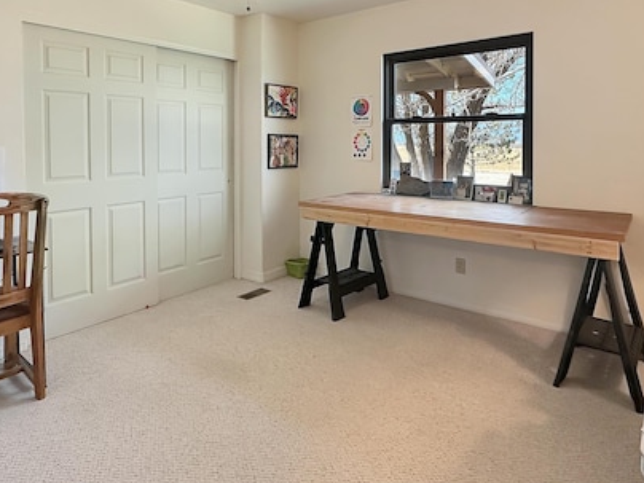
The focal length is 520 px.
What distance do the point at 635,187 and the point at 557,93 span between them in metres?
0.76

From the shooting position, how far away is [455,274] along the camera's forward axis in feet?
12.7

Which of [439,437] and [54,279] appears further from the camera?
[54,279]

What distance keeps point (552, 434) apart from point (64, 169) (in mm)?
3135

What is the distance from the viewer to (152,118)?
3836mm

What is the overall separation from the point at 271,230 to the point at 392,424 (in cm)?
255

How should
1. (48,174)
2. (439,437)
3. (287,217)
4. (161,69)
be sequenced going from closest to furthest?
(439,437) < (48,174) < (161,69) < (287,217)

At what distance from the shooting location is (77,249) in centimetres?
348

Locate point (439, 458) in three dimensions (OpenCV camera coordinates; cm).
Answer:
(46, 85, 207)

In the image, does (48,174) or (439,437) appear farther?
(48,174)

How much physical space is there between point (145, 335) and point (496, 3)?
3191 millimetres

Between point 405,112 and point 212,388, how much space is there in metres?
2.61

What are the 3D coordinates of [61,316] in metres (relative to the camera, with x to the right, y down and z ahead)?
(-1.70, 0.49, 3.41)

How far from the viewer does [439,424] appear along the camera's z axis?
7.58 feet

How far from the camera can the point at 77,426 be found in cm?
229

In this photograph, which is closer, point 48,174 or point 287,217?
point 48,174

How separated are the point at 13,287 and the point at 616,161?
11.0 ft

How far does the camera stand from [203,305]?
3.97 metres

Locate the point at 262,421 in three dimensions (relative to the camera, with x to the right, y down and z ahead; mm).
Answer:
(-266, 799, 2334)

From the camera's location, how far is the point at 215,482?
6.33 ft

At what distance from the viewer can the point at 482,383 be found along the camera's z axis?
8.84ft

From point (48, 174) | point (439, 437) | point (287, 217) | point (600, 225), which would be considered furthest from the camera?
point (287, 217)

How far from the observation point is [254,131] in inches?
173
